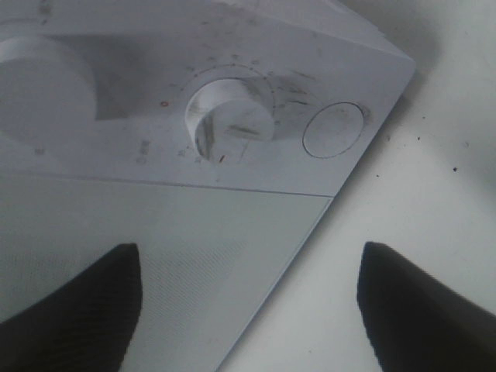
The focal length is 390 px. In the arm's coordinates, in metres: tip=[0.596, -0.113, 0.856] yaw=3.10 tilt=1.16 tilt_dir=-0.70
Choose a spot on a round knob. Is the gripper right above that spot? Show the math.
Round knob: pixel (228, 115)
Where the gripper would land: (475, 269)
Gap right in the image ≈ -0.028 m
Gap up in the image ≈ 0.062 m
Image right, in the arm's axes = (cos(yaw), sin(yaw)) = (cos(3.10), sin(3.10)) = (-0.999, 0.042)
Image up, in the arm's axes = (-sin(yaw), cos(yaw)) = (-0.042, -0.999)
Move = gap right × image right + gap up × image up = -0.028 × (-0.999, 0.042) + 0.062 × (-0.042, -0.999) = (0.025, -0.063) m
Goal = tip + move = (0.596, -0.113) + (0.025, -0.063) = (0.621, -0.176) m
Distance to move = √(0.025² + (-0.063)²) = 0.068 m
Lined up (within 0.02 m)? 0.068 ≥ 0.02, so no
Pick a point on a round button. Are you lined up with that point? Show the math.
Round button: pixel (333, 132)
Where the gripper would land: (475, 269)
Gap right in the image ≈ -0.040 m
Gap up in the image ≈ 0.070 m
Image right, in the arm's axes = (cos(yaw), sin(yaw)) = (cos(3.10), sin(3.10)) = (-0.999, 0.042)
Image up, in the arm's axes = (-sin(yaw), cos(yaw)) = (-0.042, -0.999)
Move = gap right × image right + gap up × image up = -0.040 × (-0.999, 0.042) + 0.070 × (-0.042, -0.999) = (0.037, -0.072) m
Goal = tip + move = (0.596, -0.113) + (0.037, -0.072) = (0.633, -0.185) m
Distance to move = √(0.037² + (-0.072)²) = 0.081 m
Lined up (within 0.02 m)? 0.081 ≥ 0.02, so no
